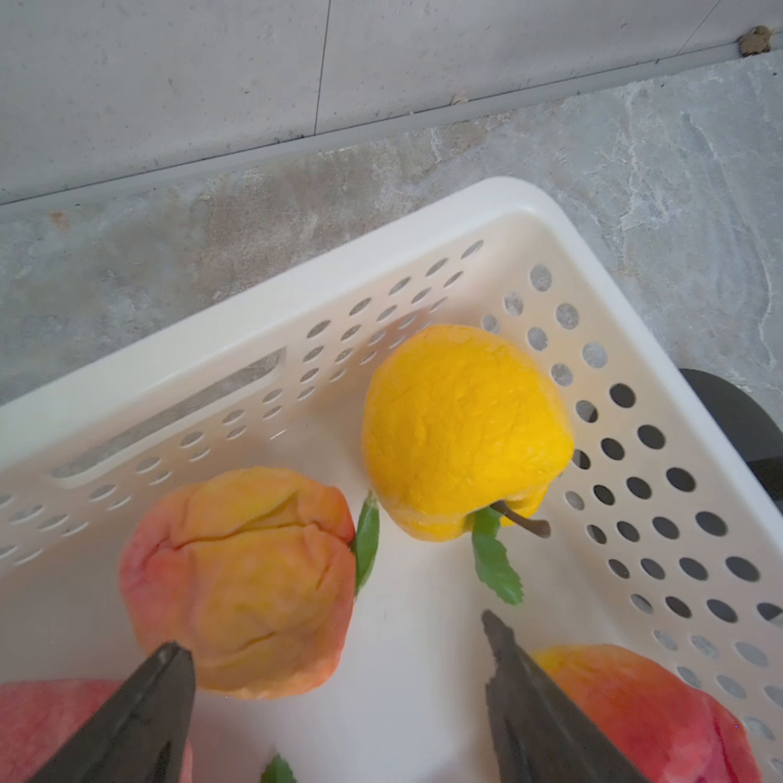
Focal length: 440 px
How far is the orange-pink peach located at <241, 576> from the end effector fingertips?
Answer: That's about 1.1 inches.
Which horizontal and vertical shift centers the end effector on the yellow peach located at <466, 428>?
Answer: It needs 1.3 inches right and 1.2 inches up.
In the end effector's frame, what is the left/right and up/down move toward the basket located at <514, 196>?
Answer: Shift it 1.8 inches right and 3.2 inches up.
if the hand moves 2.2 inches straight ahead, does it still fall short of the yellow peach located at <466, 428>
(yes/no)
Answer: No.
